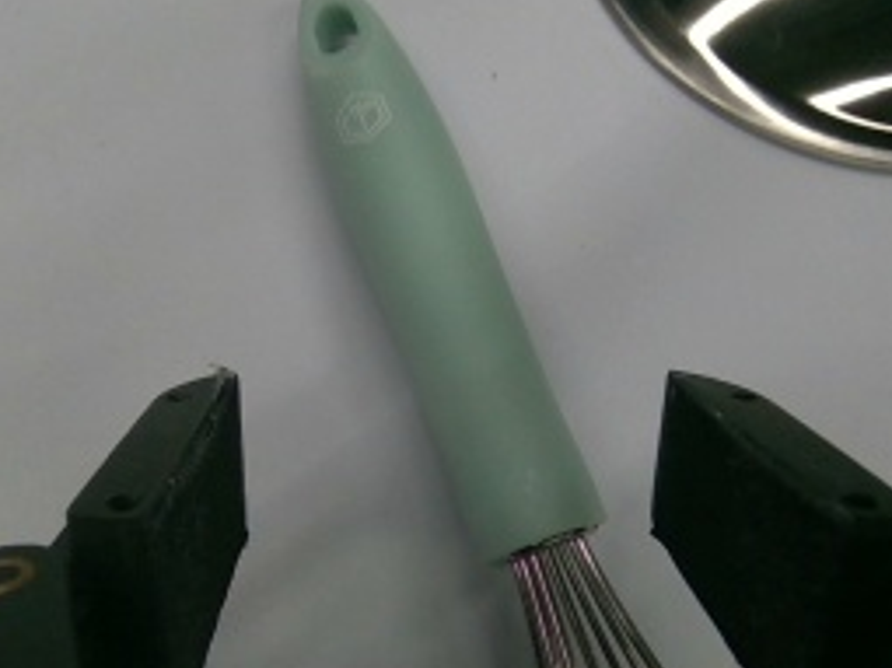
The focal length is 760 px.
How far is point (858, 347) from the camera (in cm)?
15.3
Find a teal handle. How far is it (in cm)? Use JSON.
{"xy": [393, 169], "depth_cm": 13.8}
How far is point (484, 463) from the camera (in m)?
0.122
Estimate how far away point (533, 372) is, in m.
0.127
